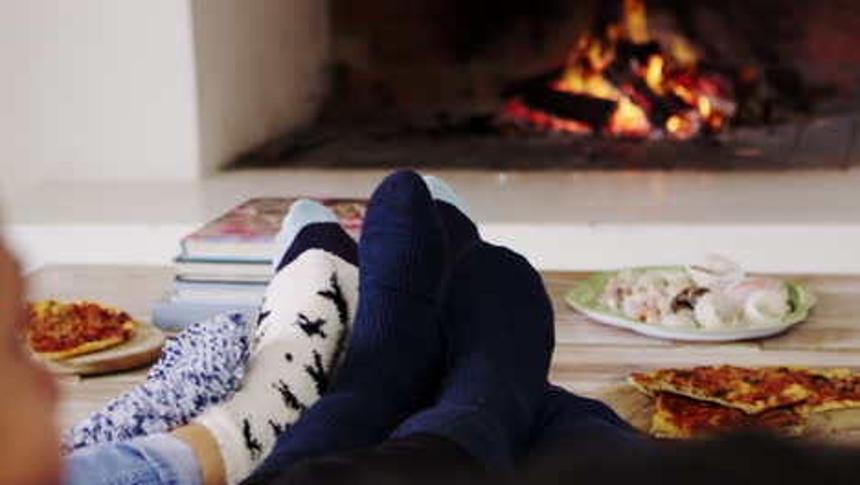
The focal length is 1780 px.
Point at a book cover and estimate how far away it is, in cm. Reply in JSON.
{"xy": [260, 228], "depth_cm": 199.2}
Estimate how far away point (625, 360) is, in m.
1.841
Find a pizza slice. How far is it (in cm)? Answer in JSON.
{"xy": [726, 386], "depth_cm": 168.9}
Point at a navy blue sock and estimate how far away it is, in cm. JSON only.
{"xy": [491, 357], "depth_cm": 160.9}
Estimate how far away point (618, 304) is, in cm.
195.1
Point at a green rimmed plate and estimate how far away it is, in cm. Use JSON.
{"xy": [607, 316], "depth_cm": 191.8}
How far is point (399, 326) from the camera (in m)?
1.634
